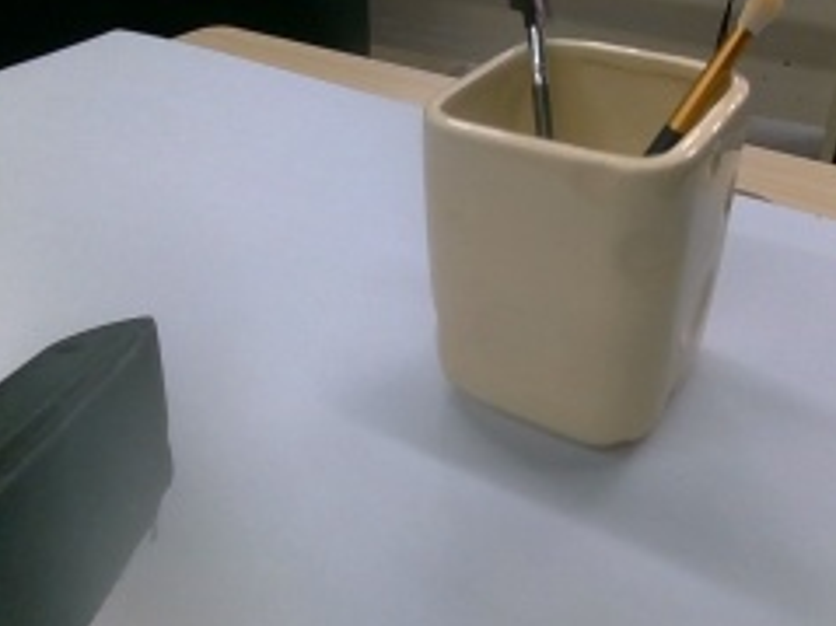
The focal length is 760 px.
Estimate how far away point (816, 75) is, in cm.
138.4
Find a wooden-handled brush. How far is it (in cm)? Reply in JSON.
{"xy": [767, 1], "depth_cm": 22.5}
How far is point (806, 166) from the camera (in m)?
0.461
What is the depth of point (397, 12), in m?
1.811
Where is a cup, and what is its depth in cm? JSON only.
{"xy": [578, 225], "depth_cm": 20.7}
